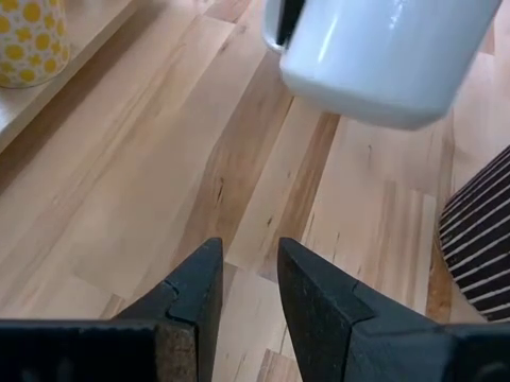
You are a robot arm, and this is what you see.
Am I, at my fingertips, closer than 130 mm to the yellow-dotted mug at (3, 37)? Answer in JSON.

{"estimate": false}

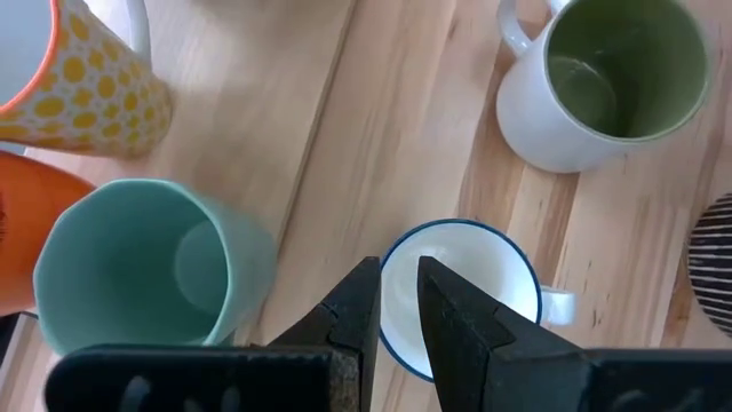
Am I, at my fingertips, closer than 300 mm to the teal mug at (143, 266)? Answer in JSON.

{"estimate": true}

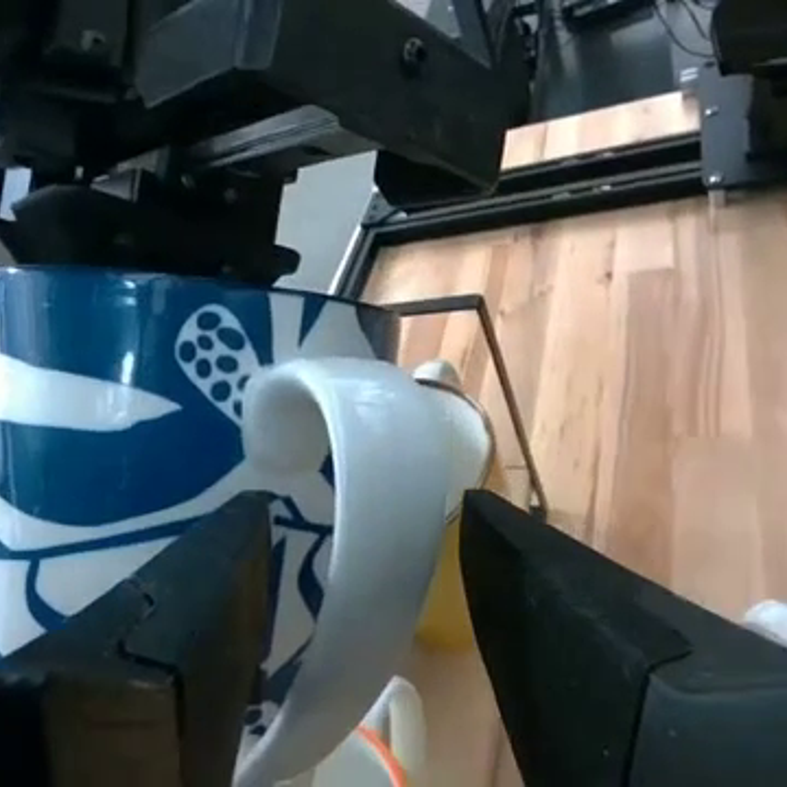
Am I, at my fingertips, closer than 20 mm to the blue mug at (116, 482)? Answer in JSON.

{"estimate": false}

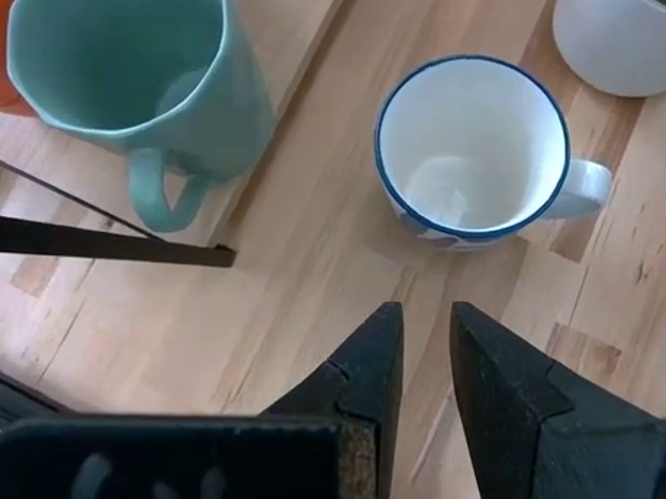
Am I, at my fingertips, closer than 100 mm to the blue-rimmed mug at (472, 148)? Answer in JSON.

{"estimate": false}

